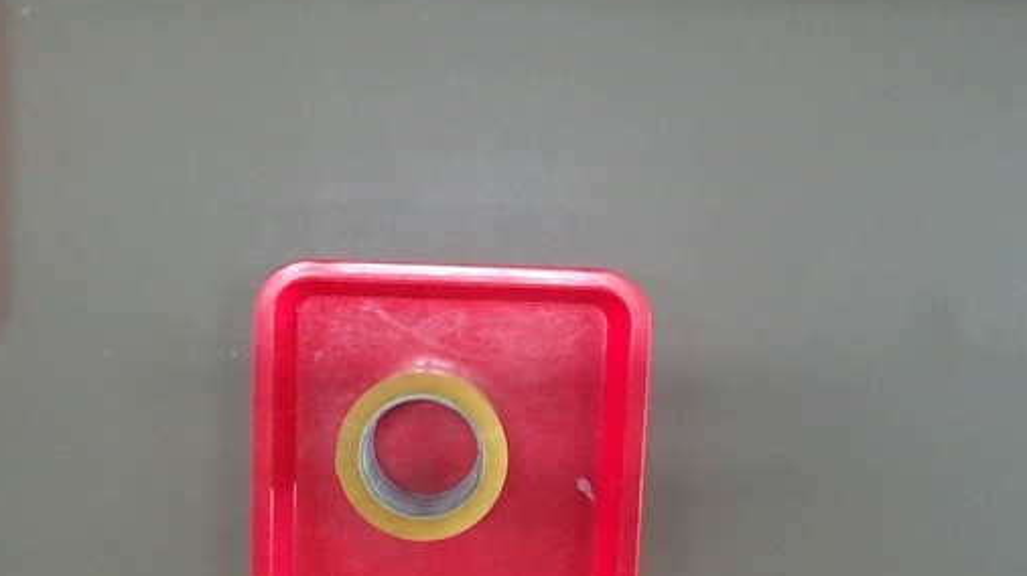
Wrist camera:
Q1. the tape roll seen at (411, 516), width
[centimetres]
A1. The span of the tape roll seen at (411, 516) from edge to edge is 11.0 centimetres.

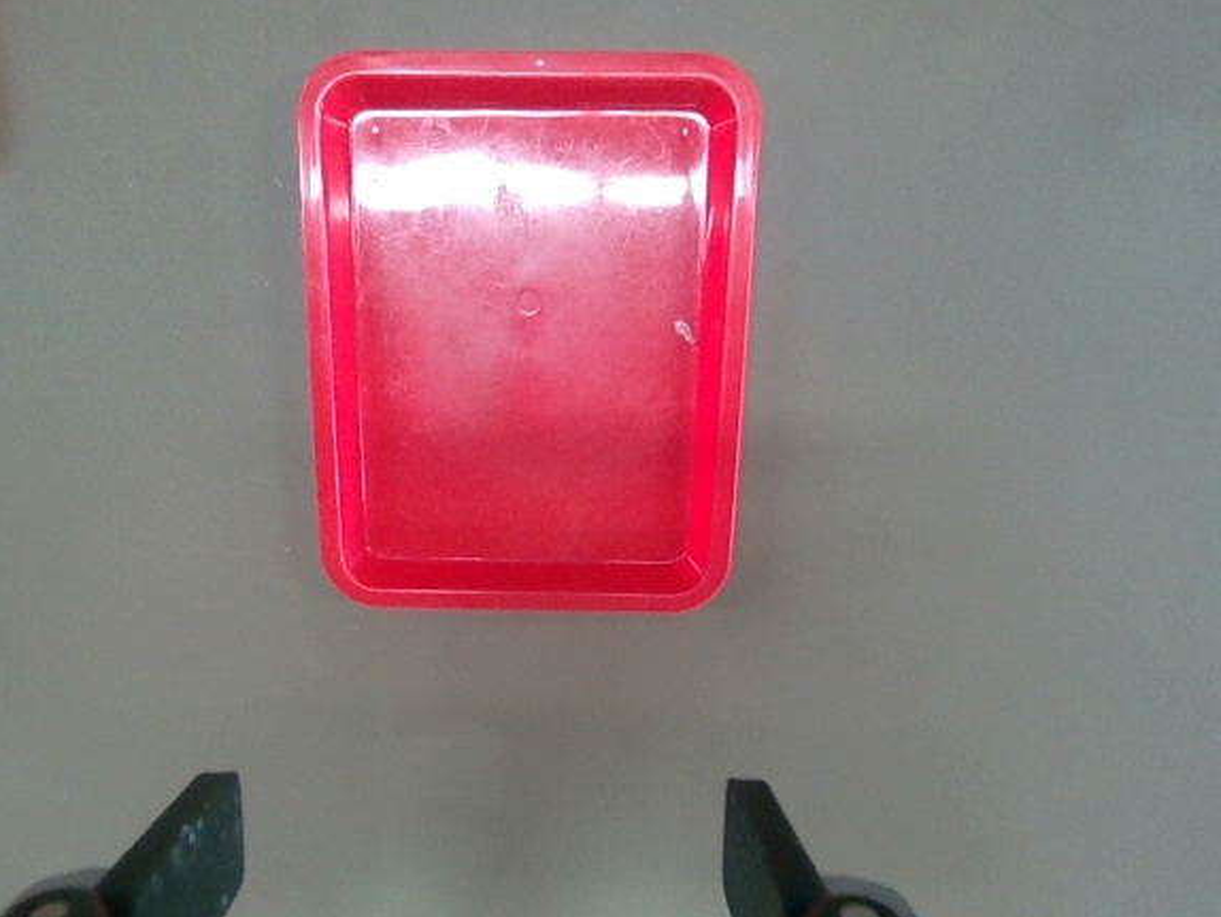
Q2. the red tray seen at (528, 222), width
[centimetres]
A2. The span of the red tray seen at (528, 222) from edge to edge is 26.5 centimetres.

